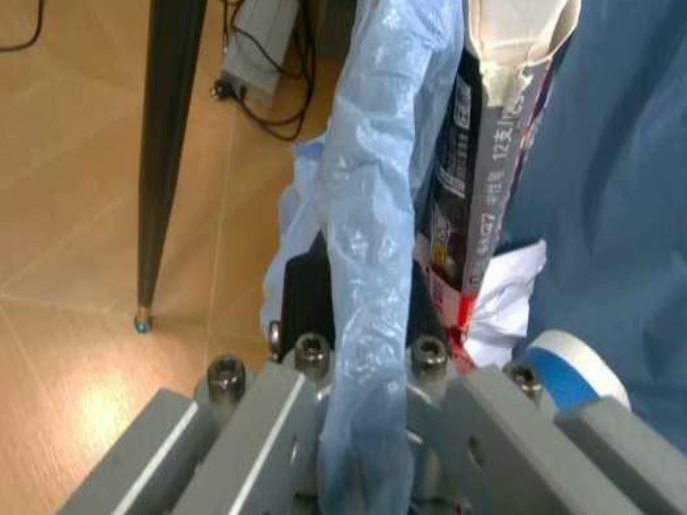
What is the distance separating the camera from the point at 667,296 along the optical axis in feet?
0.68

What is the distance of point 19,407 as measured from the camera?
70.5 centimetres

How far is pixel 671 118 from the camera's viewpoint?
0.18m

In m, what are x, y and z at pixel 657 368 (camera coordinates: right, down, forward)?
(0.149, 0.040, 0.214)

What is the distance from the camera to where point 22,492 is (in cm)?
67.8

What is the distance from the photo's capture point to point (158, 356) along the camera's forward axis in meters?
0.81

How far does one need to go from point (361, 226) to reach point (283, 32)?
1.08 m

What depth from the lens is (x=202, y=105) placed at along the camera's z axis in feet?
3.23

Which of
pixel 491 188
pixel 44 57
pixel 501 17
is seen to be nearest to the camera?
pixel 501 17

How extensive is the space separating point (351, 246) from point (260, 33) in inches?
41.71

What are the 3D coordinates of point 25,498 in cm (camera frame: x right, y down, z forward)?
(-53.4, 30.4, 67.6)

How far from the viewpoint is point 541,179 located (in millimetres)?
227

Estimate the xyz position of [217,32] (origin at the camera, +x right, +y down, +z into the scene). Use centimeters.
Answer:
(-32.0, -42.8, 105.3)

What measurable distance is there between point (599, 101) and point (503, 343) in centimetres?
11.5

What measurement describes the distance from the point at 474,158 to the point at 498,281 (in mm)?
133

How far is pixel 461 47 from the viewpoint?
97mm

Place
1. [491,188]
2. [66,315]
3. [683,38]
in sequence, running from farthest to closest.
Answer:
[66,315]
[683,38]
[491,188]

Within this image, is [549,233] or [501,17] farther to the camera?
[549,233]

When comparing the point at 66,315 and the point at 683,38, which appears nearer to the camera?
the point at 683,38

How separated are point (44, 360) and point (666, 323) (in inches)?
34.76

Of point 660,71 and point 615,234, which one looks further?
point 615,234

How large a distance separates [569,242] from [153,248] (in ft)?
1.75

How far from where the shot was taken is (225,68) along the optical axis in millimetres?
992
